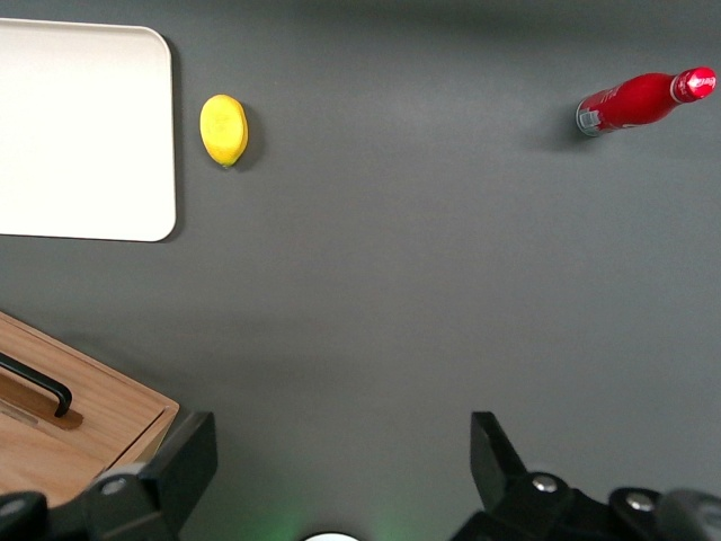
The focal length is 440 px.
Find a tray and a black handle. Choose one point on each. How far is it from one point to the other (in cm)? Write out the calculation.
Tray: at (85, 130), depth ≈ 56.7 cm
Black handle: at (42, 381), depth ≈ 49.5 cm
Difference across the image ≈ 31.3 cm
Depth difference = 56.7 - 49.5 = 7.2 cm
Straight-line distance = √(difference across the image² + depth difference²) = √(31.3² + 7.2²) = 32.1 cm
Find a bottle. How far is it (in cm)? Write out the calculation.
Position in the image: (642, 100)
Opposite edges: (637, 77), (655, 122)
Size in pixels = √((655 - 637)² + (122 - 77)²) = 48 px
Physical size ≈ 5.1 cm
Distance = focal length × physical size / size in pixels = 440 × 5.1 / 48 = 46.8 cm
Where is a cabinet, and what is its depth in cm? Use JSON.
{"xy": [80, 424], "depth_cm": 51.2}
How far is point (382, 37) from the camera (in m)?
0.554
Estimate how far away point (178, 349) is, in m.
0.628
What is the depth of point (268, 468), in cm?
66.4
